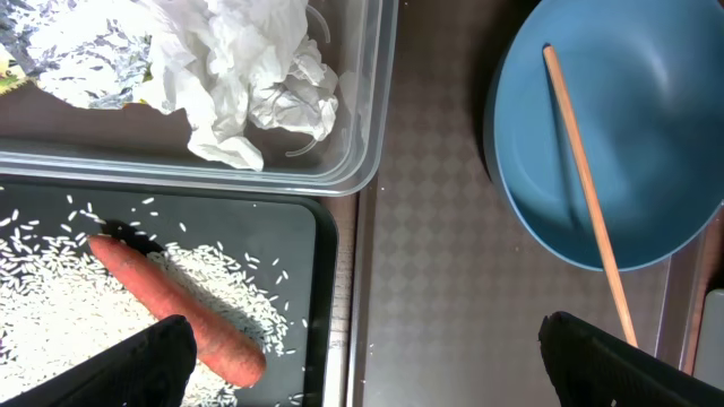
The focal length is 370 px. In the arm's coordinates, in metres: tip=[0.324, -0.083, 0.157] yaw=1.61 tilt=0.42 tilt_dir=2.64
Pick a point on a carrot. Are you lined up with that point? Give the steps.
Carrot: at (230, 352)
Where the gripper would land: (310, 230)
Error right in the picture ≈ -0.052 m
Error up in the picture ≈ -0.070 m
Picture right, in the arm's axes = (cos(yaw), sin(yaw)) = (cos(1.61), sin(1.61)) = (-0.039, 0.999)
Picture up, in the arm's axes = (-sin(yaw), cos(yaw)) = (-0.999, -0.039)
Move = error right × picture right + error up × picture up = -0.052 × (-0.039, 0.999) + (-0.070) × (-0.999, -0.039) = (0.072, -0.049) m
New position = tip + move = (0.324, -0.083) + (0.072, -0.049) = (0.396, -0.132) m
Distance to move = √(0.072² + (-0.049)²) = 0.087 m
Lined up (within 0.02 m)? 0.087 ≥ 0.02, so no
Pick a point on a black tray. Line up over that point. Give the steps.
Black tray: at (275, 226)
Where the gripper would land: (310, 230)
Error right in the picture ≈ -0.024 m
Error up in the picture ≈ 0.003 m
Picture right, in the arm's axes = (cos(yaw), sin(yaw)) = (cos(1.61), sin(1.61)) = (-0.039, 0.999)
Picture up, in the arm's axes = (-sin(yaw), cos(yaw)) = (-0.999, -0.039)
Move = error right × picture right + error up × picture up = -0.024 × (-0.039, 0.999) + 0.003 × (-0.999, -0.039) = (-0.002, -0.024) m
New position = tip + move = (0.324, -0.083) + (-0.002, -0.024) = (0.322, -0.107) m
Distance to move = √((-0.002)² + (-0.024)²) = 0.024 m
Already lined up (within 0.02 m)? 0.024 ≥ 0.02, so no
